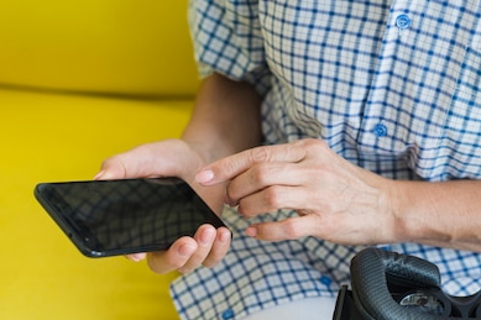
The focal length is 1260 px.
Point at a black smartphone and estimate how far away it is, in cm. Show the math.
Location: (126, 213)
Edge pixels: (40, 203), (223, 223)
Size in pixels = √((223 − 40)² + (223 − 203)²) = 184 px
Actual size ≈ 14.9 cm
Distance from the camera = focal length × actual size / size in pixels = 1260 × 14.9 / 184 = 102.0 cm
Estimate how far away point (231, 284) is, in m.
1.133
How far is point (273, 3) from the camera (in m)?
1.065
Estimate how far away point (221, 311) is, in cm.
111.5
